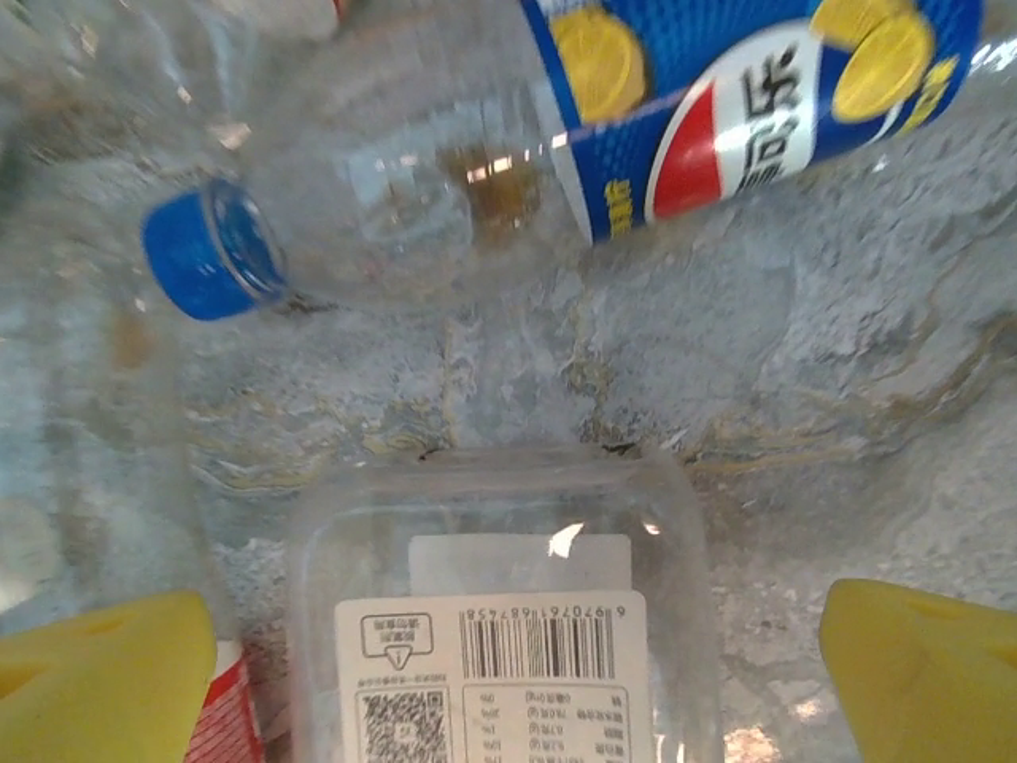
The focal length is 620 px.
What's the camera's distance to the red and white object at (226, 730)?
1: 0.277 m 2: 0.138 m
2: 0.138 m
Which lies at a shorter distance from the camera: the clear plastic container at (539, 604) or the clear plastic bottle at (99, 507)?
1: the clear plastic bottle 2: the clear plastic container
2: the clear plastic container
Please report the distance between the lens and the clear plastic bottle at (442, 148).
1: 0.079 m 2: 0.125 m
2: 0.125 m
